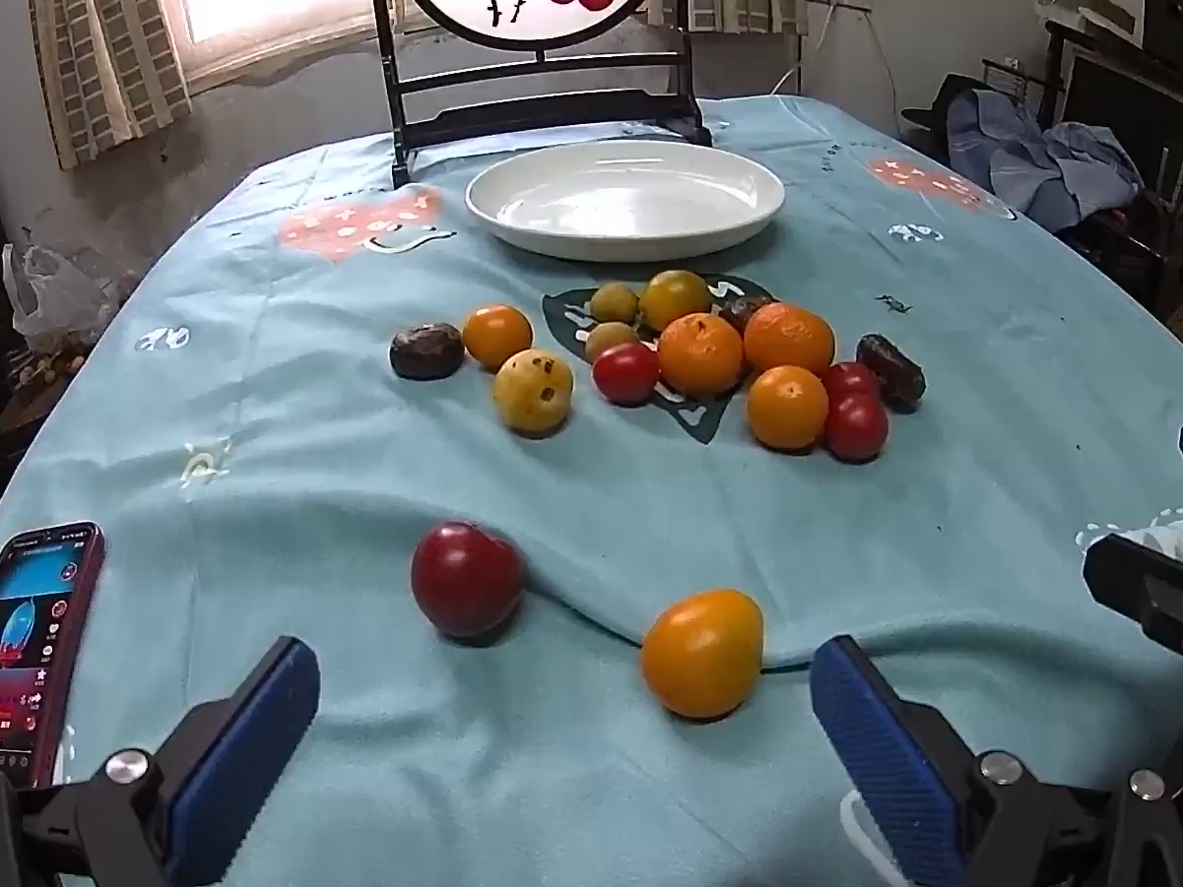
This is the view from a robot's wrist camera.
From the camera's view, which way should the glossy orange fruit at (x=701, y=649) not be slid if it is meant to get closer to the dark brown fruit at (x=427, y=350) sideways: right or left?
(A) right
(B) left

(A) right

If the photo is rotated 180 degrees, on which side of the red fruit at (x=466, y=578) does the glossy orange fruit at (x=701, y=649) appear, right or left?
(A) right
(B) left

(B) left

Suppose someone stood far beyond both objects, looking straight back toward the camera. Which would be nearer to them, the dark brown fruit at (x=427, y=350) or the red fruit at (x=466, y=578)?
(A) the red fruit
(B) the dark brown fruit

(B) the dark brown fruit

If two balls were rolled at equal speed straight from the camera, one to the dark brown fruit at (x=427, y=350) and one to the glossy orange fruit at (x=701, y=649), which object would be hit later, the glossy orange fruit at (x=701, y=649) or the dark brown fruit at (x=427, y=350)?
(A) the dark brown fruit
(B) the glossy orange fruit

(A) the dark brown fruit

